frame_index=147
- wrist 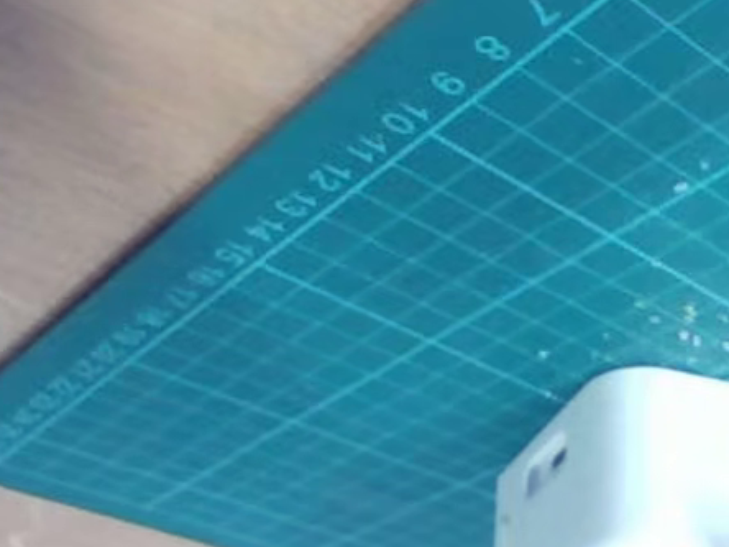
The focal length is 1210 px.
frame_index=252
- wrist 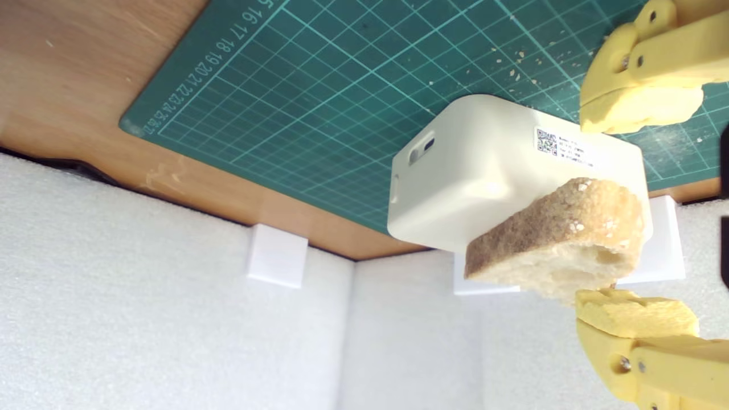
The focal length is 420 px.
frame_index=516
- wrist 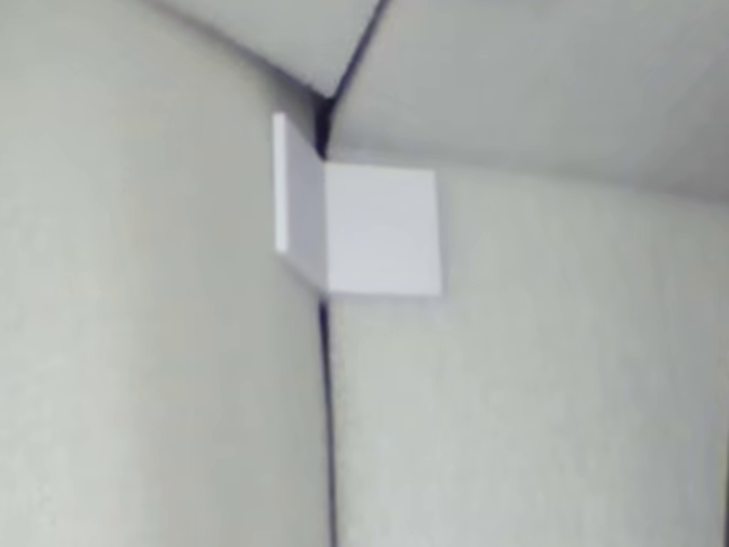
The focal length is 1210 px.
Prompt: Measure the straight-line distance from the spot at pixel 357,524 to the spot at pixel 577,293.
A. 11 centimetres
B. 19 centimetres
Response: B

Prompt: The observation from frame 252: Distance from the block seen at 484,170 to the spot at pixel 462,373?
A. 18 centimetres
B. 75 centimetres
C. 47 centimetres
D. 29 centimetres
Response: D

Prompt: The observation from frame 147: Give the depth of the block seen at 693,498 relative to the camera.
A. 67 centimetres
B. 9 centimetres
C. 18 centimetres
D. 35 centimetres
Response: D

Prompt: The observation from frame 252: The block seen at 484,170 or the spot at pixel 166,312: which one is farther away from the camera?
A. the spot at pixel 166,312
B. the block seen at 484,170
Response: A

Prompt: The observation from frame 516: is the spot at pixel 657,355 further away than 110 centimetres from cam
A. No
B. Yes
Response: A

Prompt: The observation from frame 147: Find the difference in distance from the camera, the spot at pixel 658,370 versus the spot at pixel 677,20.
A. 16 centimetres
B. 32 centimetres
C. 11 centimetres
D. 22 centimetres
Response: C

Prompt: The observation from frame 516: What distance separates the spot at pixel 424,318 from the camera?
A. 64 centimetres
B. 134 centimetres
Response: A

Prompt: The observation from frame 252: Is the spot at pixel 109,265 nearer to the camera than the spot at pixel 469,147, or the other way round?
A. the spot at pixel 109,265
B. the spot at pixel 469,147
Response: B

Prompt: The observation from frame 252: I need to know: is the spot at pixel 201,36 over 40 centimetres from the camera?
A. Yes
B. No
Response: B

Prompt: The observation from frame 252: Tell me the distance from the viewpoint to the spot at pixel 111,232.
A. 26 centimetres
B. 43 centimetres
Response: B

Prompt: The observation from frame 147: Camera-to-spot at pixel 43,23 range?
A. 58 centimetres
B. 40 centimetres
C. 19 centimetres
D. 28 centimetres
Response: D

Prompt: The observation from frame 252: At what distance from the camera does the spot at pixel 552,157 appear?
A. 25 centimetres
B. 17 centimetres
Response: A

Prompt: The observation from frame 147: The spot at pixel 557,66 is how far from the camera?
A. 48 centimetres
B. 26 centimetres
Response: B

